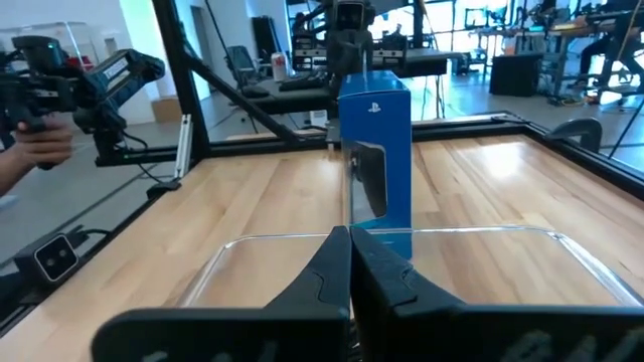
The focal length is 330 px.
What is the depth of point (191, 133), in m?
0.736
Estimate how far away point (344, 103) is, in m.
0.295
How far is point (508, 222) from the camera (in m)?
0.407
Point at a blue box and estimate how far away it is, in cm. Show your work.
Position in the image: (374, 100)
Endpoints: (343, 151), (410, 149)
Size in pixels = sqrt((410 - 343)^2 + (151 - 149)^2) = 67 px
Physical size ≈ 6.4 cm
Depth = focal length * physical size / size in pixels = 330 * 6.4 / 67 = 31.5 cm
